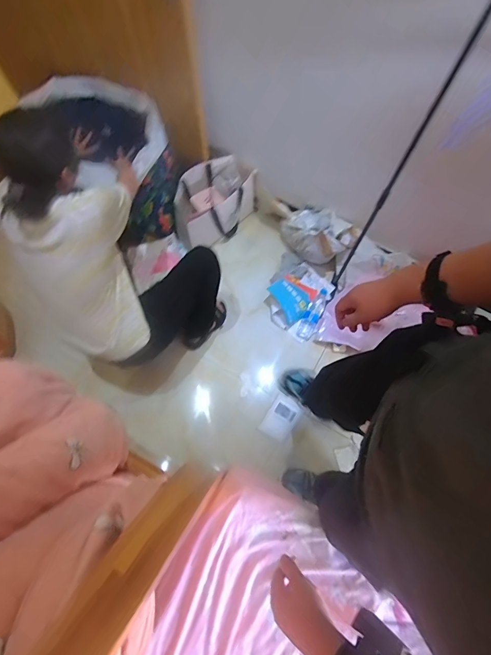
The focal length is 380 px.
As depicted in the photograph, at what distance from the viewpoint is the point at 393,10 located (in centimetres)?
90.1

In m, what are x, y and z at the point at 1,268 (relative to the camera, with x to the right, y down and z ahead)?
(-0.971, -0.235, 1.516)

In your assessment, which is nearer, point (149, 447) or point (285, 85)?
point (285, 85)

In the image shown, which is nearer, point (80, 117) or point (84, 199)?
point (84, 199)

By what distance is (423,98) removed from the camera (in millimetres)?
1116

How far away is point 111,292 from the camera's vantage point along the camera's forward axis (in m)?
1.09

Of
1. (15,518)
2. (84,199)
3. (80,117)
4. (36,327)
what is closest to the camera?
(15,518)

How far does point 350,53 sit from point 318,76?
0.14m

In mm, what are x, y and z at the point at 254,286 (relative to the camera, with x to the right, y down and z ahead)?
(40, -187, 1727)

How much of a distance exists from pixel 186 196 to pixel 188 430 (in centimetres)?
97.5

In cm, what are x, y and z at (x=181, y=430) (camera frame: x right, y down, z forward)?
(-25.8, 41.2, 152.6)

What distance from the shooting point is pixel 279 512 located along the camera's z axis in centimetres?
102.7

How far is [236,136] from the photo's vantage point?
1.55 meters

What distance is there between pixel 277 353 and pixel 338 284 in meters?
0.40

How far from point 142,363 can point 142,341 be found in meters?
0.38

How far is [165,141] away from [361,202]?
2.841 ft

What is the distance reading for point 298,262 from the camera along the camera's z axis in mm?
1698

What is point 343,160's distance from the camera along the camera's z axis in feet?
5.00

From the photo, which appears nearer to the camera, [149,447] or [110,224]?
[110,224]

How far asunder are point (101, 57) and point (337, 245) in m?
1.09

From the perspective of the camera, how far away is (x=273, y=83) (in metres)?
1.30

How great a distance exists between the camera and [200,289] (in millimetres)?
1442

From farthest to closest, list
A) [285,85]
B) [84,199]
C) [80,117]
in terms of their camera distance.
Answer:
[80,117] → [285,85] → [84,199]
